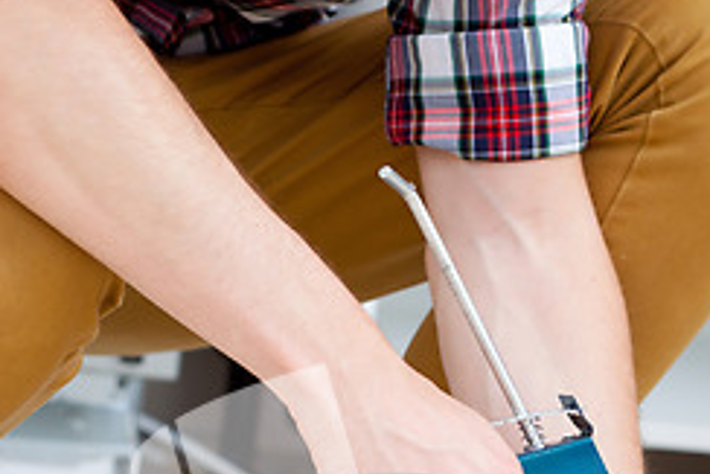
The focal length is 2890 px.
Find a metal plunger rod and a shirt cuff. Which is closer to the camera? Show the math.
Metal plunger rod: pixel (464, 300), depth ≈ 138.8 cm
Shirt cuff: pixel (490, 91), depth ≈ 157.4 cm
Comparison: 138.8 < 157.4
Answer: metal plunger rod
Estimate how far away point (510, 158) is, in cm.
158.2
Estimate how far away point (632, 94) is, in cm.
165.5
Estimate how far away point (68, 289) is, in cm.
150.0
